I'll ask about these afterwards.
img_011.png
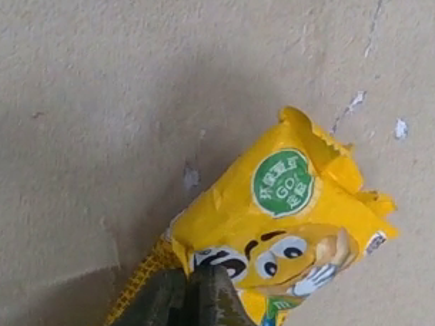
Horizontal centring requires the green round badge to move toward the left.
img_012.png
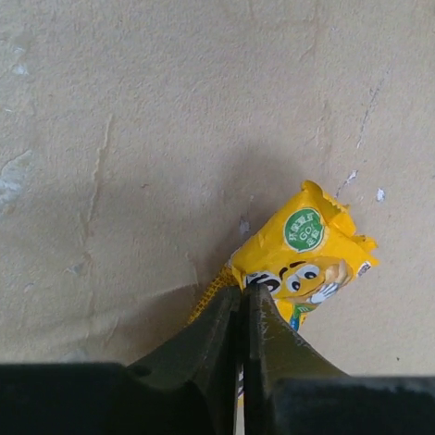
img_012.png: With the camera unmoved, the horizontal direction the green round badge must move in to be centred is left.
